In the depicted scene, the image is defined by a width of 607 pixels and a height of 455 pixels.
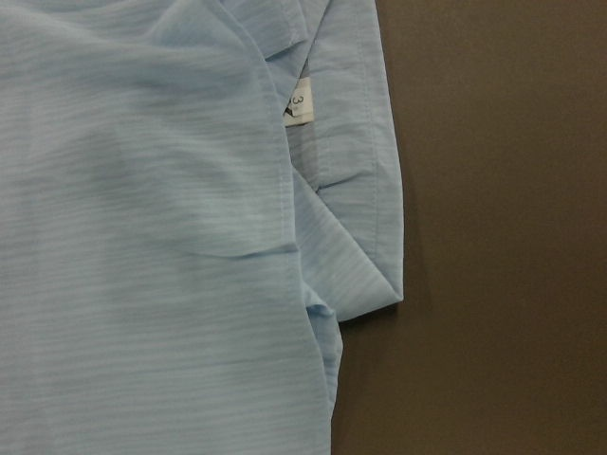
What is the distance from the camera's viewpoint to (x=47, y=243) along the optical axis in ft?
0.810

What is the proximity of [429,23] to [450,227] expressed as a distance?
11.0 centimetres

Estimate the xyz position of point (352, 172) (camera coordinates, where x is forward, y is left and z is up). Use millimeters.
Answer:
(230, -25, 28)

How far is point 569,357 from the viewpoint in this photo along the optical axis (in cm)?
21.1

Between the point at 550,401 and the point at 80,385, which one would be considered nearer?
the point at 550,401

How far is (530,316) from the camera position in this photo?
0.215 metres

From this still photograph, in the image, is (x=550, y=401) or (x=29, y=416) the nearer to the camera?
(x=550, y=401)

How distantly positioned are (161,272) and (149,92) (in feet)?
0.334

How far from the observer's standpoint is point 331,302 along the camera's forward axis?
8.85 inches

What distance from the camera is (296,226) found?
0.761 feet

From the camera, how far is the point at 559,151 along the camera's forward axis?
0.720ft

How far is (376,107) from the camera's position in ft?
0.761

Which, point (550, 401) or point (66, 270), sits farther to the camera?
point (66, 270)

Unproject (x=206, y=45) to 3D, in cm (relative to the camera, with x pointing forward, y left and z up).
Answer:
(24.5, 5.5, 10.1)

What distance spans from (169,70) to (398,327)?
0.188m

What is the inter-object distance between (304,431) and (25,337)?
164mm

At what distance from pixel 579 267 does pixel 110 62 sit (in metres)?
0.273

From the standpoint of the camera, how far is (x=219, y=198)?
239mm

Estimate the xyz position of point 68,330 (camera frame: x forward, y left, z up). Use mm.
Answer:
(242, 130, -58)

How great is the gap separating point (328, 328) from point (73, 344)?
14.1cm

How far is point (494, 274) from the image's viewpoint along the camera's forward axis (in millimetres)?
218
